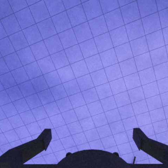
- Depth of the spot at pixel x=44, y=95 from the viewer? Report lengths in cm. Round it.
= 25
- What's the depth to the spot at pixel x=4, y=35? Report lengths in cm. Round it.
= 23
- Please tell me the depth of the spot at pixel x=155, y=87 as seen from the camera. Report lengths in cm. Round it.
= 23
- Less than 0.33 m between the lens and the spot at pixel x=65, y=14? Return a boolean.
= true
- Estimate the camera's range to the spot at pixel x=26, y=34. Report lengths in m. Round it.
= 0.22
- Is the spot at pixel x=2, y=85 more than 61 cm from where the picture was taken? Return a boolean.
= false
